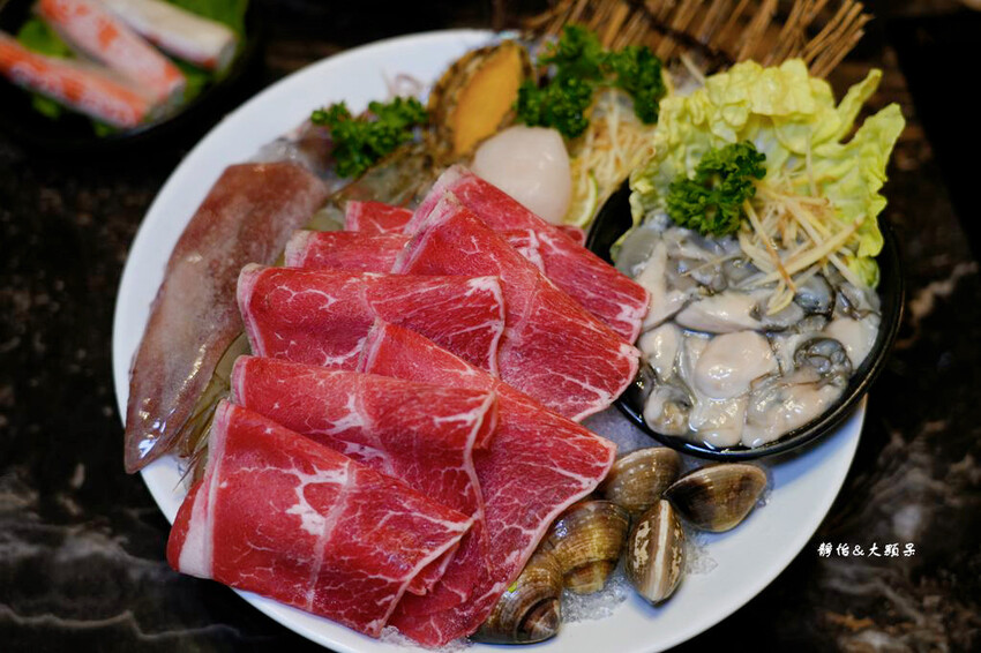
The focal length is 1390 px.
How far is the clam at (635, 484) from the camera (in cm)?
56.6
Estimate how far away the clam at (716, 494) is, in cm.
56.7
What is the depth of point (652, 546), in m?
0.543
